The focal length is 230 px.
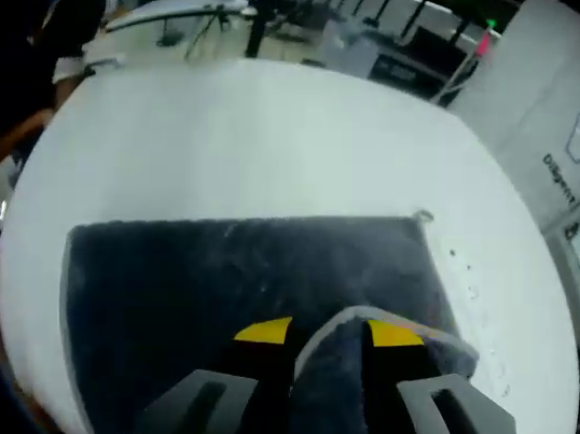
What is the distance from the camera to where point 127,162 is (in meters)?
0.199

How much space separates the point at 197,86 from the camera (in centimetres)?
30.6

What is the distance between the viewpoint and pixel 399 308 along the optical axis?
160 millimetres

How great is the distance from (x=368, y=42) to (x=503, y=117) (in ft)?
5.239

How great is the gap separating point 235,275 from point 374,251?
0.378ft

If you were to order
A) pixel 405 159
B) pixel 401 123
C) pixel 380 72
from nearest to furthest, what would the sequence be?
1. pixel 405 159
2. pixel 401 123
3. pixel 380 72

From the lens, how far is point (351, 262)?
0.173 meters

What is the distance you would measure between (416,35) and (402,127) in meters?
3.497

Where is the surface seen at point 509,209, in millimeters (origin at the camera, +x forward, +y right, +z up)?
(376, 547, 22)

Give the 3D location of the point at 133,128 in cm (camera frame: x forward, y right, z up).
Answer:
(22.7, -20.6, 11.2)

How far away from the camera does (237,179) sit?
220 millimetres

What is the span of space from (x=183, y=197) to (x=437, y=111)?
77.5 cm

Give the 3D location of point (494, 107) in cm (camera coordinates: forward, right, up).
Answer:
(146.2, 209.2, 120.1)

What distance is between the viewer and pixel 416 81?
1.761 metres

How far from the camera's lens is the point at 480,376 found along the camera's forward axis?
14.1 cm

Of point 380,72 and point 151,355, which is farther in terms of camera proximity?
point 380,72

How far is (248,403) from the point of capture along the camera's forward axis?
0.052 metres

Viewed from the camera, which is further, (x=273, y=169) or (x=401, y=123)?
(x=401, y=123)

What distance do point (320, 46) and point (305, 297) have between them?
2749 millimetres

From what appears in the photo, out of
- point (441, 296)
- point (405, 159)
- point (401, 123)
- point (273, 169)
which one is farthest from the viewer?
point (401, 123)

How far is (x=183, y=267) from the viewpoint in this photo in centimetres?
14.2

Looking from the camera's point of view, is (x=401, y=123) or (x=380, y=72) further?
(x=380, y=72)

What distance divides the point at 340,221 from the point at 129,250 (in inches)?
6.80
